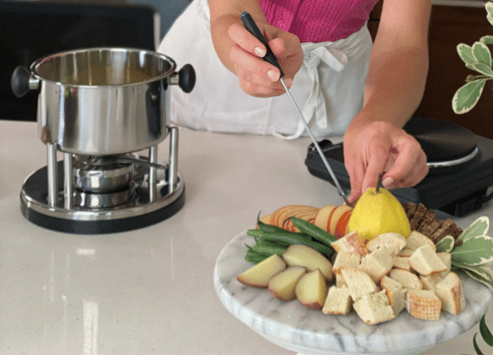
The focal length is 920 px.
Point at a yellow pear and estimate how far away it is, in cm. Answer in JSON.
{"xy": [378, 215], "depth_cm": 101.0}
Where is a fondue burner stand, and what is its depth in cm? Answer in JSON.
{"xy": [104, 191], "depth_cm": 130.4}
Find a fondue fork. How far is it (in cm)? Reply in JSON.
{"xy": [274, 61], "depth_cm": 114.9}
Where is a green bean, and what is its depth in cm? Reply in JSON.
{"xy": [296, 241], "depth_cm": 99.6}
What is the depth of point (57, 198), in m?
1.27
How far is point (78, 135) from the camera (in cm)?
123.0
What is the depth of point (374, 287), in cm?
90.1
